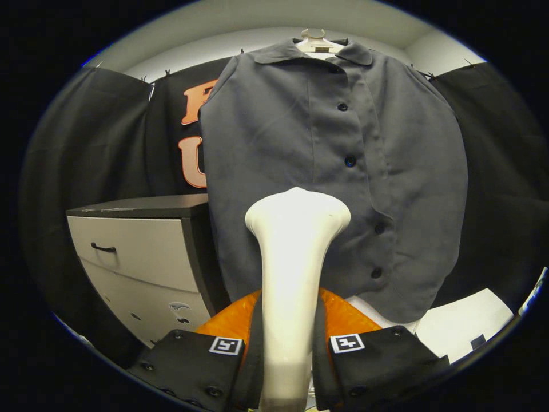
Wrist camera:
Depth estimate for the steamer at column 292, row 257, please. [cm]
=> 12.3 cm.
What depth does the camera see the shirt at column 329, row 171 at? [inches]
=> 9.1 in.
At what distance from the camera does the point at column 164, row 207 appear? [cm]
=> 25.6 cm.
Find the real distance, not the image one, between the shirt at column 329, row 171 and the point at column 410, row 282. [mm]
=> 233 mm.
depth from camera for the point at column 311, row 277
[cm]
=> 11.6 cm.
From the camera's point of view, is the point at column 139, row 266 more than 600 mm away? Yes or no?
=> No.
